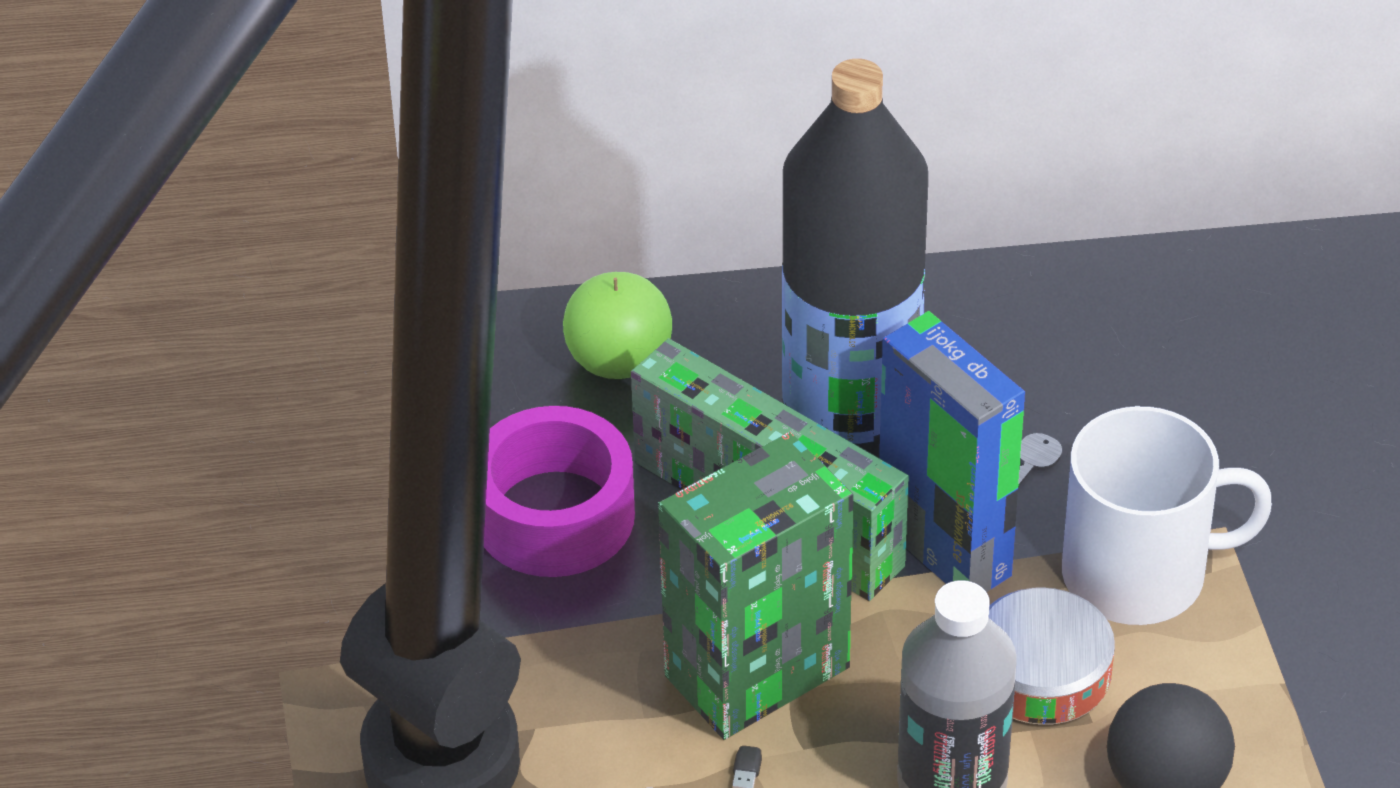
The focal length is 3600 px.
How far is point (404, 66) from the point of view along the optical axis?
1.79 meters

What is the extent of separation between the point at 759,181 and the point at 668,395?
448mm

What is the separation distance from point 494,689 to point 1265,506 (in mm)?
493

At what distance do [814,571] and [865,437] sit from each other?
183 millimetres

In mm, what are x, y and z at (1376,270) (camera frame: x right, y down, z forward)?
(456, -83, 2426)

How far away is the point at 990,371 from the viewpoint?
2.13 m

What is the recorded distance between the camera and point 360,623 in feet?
6.77

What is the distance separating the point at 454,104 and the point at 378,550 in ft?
4.43

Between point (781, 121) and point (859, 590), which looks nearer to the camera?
point (859, 590)

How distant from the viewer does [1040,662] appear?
7.066ft

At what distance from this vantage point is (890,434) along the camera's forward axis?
220.6 centimetres

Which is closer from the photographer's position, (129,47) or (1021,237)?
(129,47)

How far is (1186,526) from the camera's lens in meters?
2.16

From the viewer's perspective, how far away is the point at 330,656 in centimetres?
301.9

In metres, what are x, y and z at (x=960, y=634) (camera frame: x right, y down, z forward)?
(0.146, 0.135, 2.019)

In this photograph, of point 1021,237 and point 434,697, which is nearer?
point 434,697

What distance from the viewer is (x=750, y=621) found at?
6.882 ft
